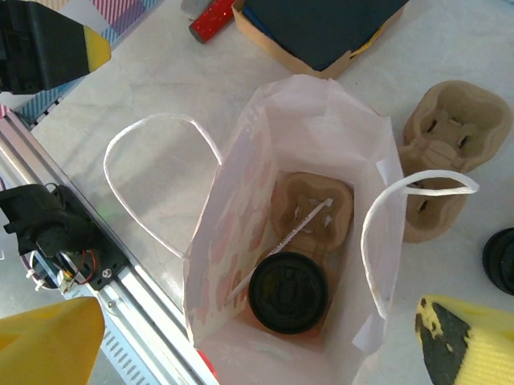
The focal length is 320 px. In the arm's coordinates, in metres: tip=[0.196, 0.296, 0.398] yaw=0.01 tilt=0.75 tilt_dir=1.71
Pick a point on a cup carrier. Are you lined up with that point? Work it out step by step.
Cup carrier: pixel (314, 204)
Where the gripper would land, going straight down: (287, 292)
Offset right in the image ≈ 0.041 m
Offset up in the image ≈ 0.126 m
Image right, in the arm's axes = (cos(yaw), sin(yaw)) = (cos(0.01), sin(0.01)) = (1.000, 0.010)
Image up, in the arm's axes = (-sin(yaw), cos(yaw)) = (-0.010, 1.000)
Move = offset right · image right + offset up · image up = 0.041 · (1.000, 0.010) + 0.126 · (-0.010, 1.000) = (0.040, 0.126) m
Goal = tip + move = (0.196, 0.296) + (0.040, 0.126) = (0.236, 0.422) m
Distance to move = √(0.040² + 0.126²) = 0.132 m
Lined up (within 0.02 m)? 0.132 ≥ 0.02, so no
